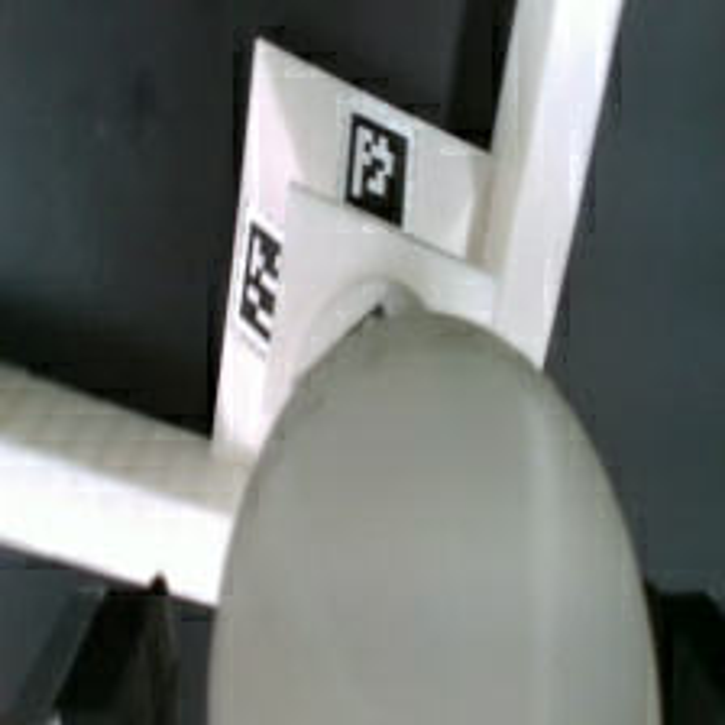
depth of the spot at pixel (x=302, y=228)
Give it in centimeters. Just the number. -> 12.6
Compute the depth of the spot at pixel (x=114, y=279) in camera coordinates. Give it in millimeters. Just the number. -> 184
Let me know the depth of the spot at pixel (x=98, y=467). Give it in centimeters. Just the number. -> 16.7
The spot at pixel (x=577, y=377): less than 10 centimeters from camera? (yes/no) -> no
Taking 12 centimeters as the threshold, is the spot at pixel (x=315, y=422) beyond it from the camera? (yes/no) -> no
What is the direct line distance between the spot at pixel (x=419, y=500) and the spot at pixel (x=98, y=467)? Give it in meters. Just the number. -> 0.141
